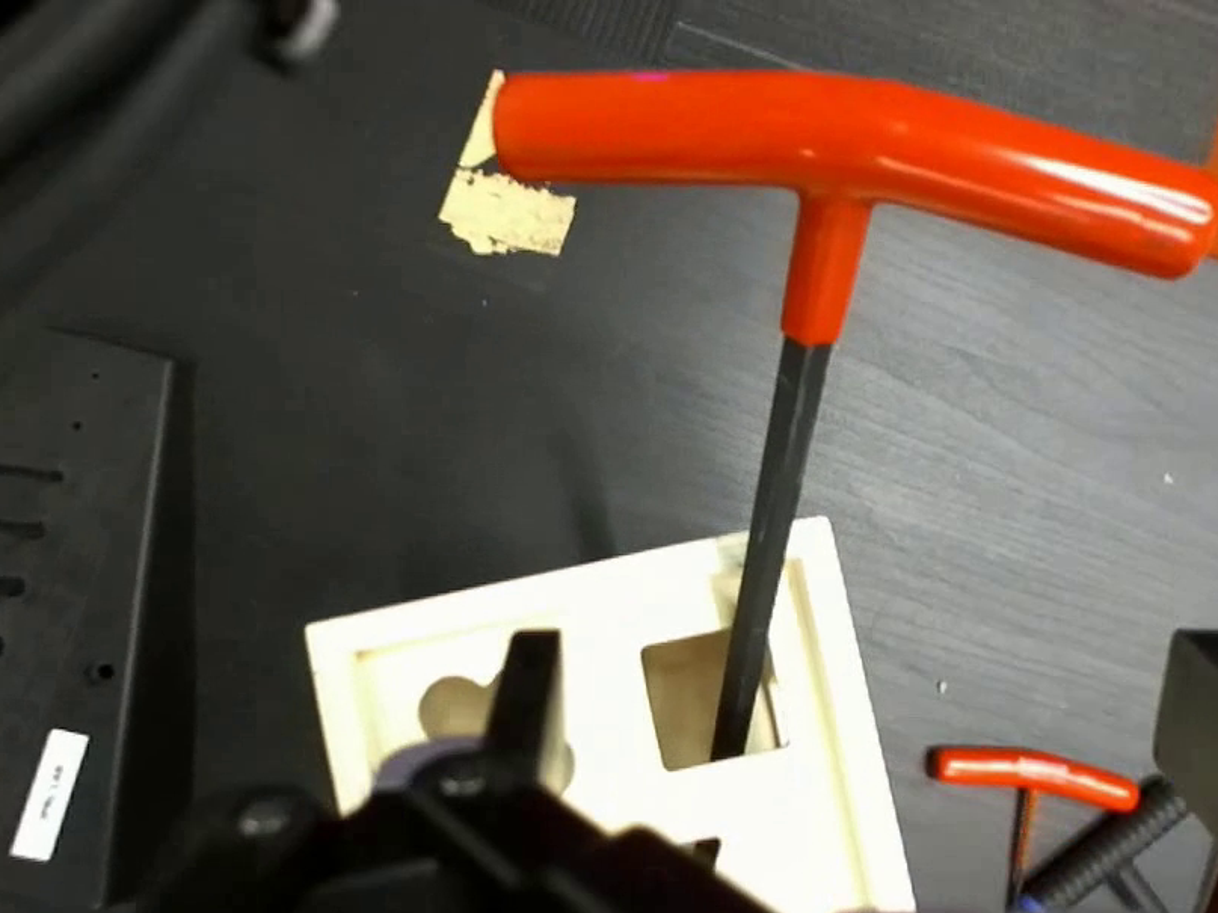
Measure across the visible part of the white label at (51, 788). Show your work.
True span ≈ 4.3 cm
Endpoints: (28, 861), (71, 730)
Span in pixels = √((71 - 28)² + (861 - 730)²) = 138 px
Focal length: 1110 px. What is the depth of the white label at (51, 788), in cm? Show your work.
Depth = focal length · true span / span in pixels = 1110 · 4.3 / 138 = 34.6 cm
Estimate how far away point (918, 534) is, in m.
0.431
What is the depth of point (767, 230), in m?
0.433
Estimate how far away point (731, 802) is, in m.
0.293
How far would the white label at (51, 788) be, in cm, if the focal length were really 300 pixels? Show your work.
Depth = focal length · true span / span in pixels = 300 · 4.3 / 138 = 9.3 cm
